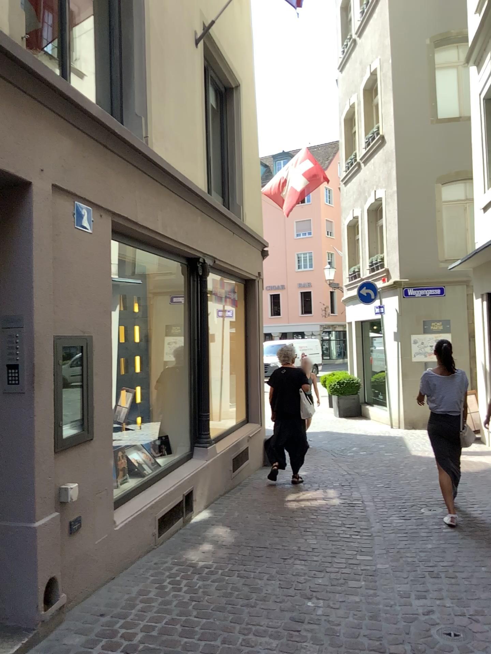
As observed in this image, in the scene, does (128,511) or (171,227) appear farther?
(171,227)

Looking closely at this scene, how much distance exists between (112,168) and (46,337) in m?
1.36

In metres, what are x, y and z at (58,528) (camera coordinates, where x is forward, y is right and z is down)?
(2.96, -1.02, 1.11)

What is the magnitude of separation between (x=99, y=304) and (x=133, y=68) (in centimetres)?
201

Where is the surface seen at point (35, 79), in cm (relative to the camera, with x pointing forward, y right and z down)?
(280, -108, -127)

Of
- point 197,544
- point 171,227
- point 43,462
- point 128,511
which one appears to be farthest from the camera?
point 171,227

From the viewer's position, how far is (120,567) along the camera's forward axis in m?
3.71

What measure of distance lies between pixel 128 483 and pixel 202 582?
1189mm

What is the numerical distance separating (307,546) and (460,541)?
1207mm

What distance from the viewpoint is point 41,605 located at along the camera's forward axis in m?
2.78

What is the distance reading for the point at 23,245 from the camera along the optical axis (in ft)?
9.35

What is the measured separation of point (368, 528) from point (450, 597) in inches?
54.9

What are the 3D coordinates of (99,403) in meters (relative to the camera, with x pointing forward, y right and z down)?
(3.51, -0.95, 0.51)

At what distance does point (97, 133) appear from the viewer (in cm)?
339

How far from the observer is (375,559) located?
12.9 ft

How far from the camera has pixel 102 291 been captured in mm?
3615

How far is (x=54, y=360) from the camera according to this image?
2975 mm

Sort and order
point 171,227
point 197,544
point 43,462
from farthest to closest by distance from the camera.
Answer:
point 171,227 > point 197,544 > point 43,462

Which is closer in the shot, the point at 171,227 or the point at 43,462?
the point at 43,462

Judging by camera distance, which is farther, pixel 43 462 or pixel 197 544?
pixel 197 544

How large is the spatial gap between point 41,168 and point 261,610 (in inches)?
108

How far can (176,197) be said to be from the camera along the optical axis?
471 cm

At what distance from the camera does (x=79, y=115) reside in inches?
125
